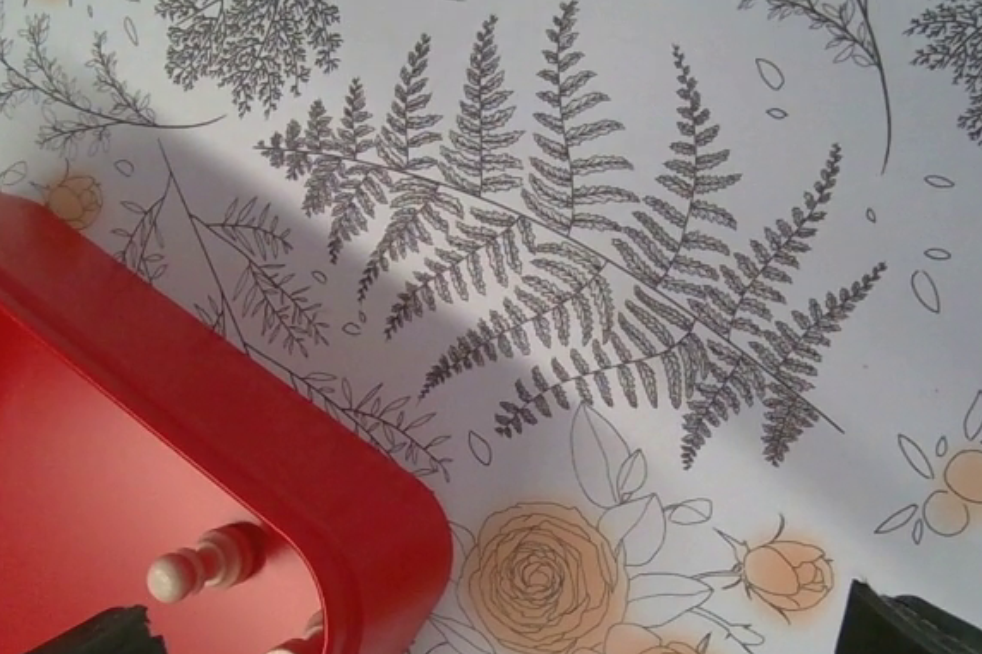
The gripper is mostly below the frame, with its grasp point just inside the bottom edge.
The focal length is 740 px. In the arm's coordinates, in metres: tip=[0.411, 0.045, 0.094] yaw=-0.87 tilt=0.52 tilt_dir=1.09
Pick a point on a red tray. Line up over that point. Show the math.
Red tray: pixel (24, 428)
Where the gripper would land: (595, 535)
Error right in the image ≈ -0.170 m
Error up in the image ≈ 0.026 m
Image right, in the arm's axes = (cos(yaw), sin(yaw)) = (cos(-0.87), sin(-0.87)) = (0.645, -0.764)
Image up, in the arm's axes = (-sin(yaw), cos(yaw)) = (0.764, 0.645)
Move = error right × image right + error up × image up = -0.170 × (0.645, -0.764) + 0.026 × (0.764, 0.645) = (-0.090, 0.147) m
Target = tip + move = (0.411, 0.045) + (-0.090, 0.147) = (0.321, 0.192) m
Distance to move = √((-0.090)² + 0.147²) = 0.172 m
Lined up before the move (within 0.02 m)? 0.172 ≥ 0.02, so no
